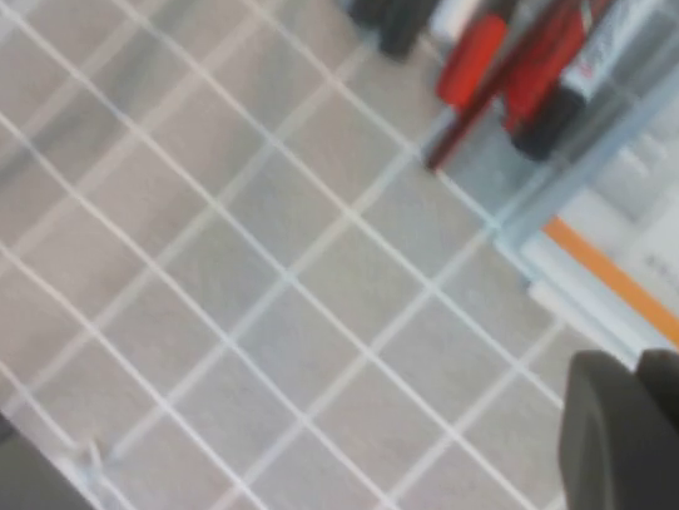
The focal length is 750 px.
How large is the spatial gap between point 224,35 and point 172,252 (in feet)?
0.331

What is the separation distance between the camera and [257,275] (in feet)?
1.074

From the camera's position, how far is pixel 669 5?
1.041ft

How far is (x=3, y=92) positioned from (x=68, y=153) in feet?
0.146

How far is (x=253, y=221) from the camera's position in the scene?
13.02 inches

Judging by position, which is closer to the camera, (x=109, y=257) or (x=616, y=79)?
(x=616, y=79)

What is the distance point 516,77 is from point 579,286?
0.096 meters

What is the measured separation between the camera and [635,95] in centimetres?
31.4

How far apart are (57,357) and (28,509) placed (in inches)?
2.57

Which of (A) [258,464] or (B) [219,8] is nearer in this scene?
(A) [258,464]

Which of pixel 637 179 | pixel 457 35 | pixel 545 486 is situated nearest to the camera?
pixel 637 179

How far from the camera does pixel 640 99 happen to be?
0.313 meters

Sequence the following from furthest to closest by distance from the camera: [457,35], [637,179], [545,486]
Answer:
[457,35], [545,486], [637,179]

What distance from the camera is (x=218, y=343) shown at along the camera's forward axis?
1.068ft

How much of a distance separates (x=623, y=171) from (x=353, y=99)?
11.7 cm

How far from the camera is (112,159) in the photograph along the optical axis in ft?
1.121

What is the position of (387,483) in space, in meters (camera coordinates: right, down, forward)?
(0.020, 0.093, 0.310)

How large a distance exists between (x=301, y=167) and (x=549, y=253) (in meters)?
0.111

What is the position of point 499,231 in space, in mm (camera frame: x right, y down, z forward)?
(67, -10, 319)

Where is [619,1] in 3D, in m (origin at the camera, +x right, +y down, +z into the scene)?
(0.115, -0.104, 0.315)

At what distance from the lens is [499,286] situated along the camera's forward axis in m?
0.315

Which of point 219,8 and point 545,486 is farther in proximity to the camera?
point 219,8

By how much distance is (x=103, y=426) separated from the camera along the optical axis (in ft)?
1.073
